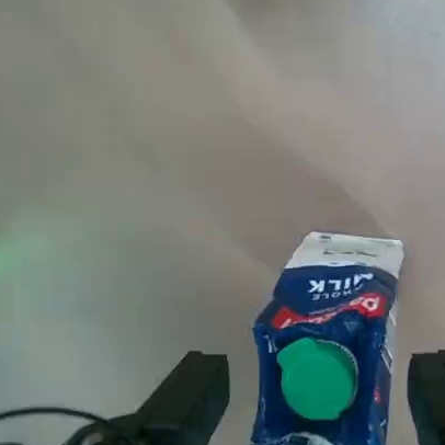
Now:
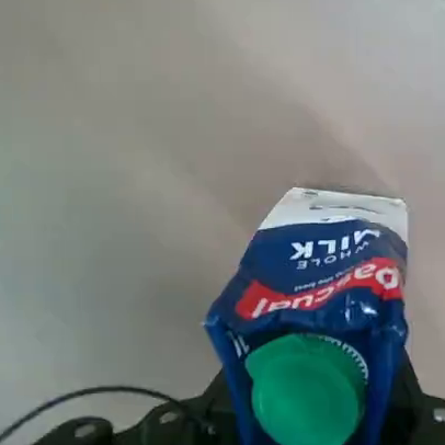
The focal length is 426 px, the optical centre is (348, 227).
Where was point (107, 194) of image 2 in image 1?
[179, 250]
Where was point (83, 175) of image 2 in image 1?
[160, 235]
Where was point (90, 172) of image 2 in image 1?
[165, 232]
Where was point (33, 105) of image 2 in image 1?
[122, 181]
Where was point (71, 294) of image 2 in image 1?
[147, 334]
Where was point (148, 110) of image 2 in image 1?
[213, 180]
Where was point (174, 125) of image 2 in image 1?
[234, 192]
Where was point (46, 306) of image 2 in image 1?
[126, 345]
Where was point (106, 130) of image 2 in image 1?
[179, 198]
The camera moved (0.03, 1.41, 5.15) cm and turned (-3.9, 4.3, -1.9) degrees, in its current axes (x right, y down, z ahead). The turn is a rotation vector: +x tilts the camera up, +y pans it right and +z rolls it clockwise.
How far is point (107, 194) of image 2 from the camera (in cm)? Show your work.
Same point in image 1: (179, 250)
Lens distortion: small
Without the rotation = (179, 250) rotated by (3.9, -4.3, 1.9) degrees = (141, 215)
Shift in x = 141 - 107 = 34 px
Pixels from centre = 141 - 348 = -207 px
Depth = (focal length * move right - pixels from centre * move ahead) / shift = (426 * 0.03 - (-207) * 5.15) / 34 = (12.78 - (-1066.05)) / 34 = 1078.83 / 34 = 31.7 cm
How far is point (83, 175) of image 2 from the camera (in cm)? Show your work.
Same point in image 1: (160, 235)
Lens distortion: small
Without the rotation = (160, 235) rotated by (3.9, -4.3, 1.9) degrees = (120, 199)
Shift in x = 120 - 83 = 37 px
Pixels from centre = 120 - 348 = -228 px
Depth = (focal length * move right - pixels from centre * move ahead) / shift = (426 * 0.03 - (-228) * 5.15) / 37 = (12.78 - (-1174.2)) / 37 = 1186.98 / 37 = 32.1 cm
